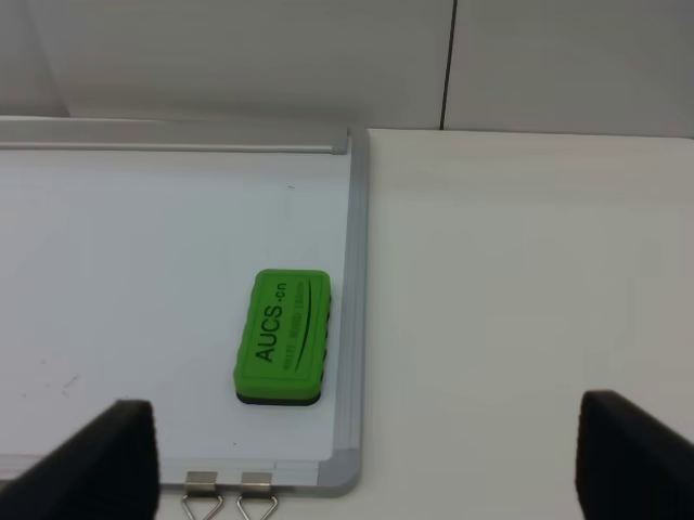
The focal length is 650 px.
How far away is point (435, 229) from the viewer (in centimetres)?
56.0

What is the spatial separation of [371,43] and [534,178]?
0.197 m

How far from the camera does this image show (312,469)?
0.405m

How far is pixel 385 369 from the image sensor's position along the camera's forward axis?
0.460 metres

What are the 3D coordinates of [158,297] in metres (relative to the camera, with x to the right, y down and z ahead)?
(-0.146, 0.026, 0.513)

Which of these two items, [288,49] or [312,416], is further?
[288,49]

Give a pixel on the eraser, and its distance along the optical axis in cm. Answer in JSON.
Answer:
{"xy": [283, 337], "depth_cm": 44.8}

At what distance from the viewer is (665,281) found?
0.508m

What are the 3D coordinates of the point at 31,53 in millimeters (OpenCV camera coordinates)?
(-312, -211, 658)

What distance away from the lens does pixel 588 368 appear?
454mm

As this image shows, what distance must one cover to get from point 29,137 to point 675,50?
0.626m

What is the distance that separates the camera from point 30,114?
712 millimetres

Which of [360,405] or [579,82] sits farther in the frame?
[579,82]

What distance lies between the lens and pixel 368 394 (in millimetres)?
446

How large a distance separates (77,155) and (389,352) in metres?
0.386

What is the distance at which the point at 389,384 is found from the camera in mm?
451

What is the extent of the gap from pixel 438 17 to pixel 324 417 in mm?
376

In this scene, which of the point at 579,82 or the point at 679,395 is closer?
the point at 679,395
